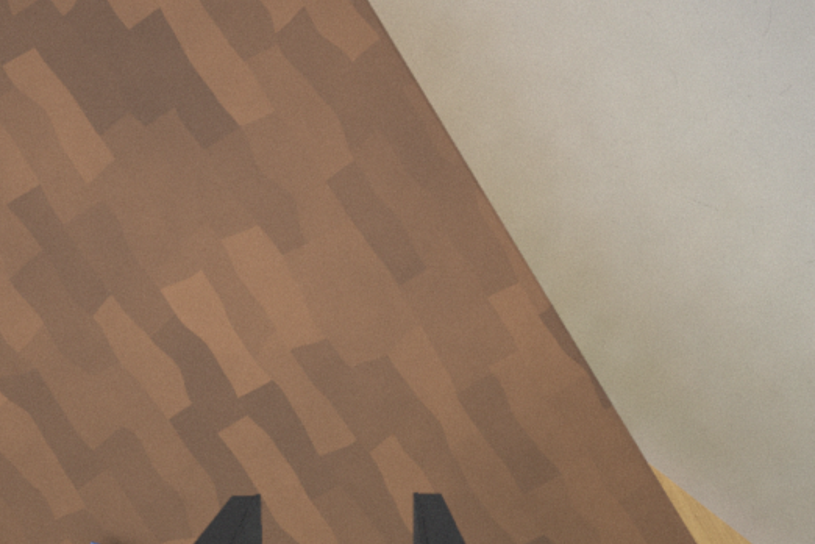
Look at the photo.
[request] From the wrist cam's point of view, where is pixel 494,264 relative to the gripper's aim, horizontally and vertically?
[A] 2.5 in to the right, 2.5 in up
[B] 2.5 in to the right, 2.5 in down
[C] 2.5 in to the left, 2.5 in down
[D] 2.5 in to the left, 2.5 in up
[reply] A
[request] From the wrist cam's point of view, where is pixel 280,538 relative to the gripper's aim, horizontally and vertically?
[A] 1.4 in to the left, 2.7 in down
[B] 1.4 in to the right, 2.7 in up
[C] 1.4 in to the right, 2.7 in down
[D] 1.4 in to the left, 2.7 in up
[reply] A
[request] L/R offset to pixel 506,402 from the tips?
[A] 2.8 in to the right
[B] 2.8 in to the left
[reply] A
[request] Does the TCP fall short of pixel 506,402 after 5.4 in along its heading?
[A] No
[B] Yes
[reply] A
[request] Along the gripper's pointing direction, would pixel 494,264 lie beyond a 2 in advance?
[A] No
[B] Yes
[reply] B
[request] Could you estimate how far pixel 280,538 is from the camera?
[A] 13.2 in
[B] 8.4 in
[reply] B
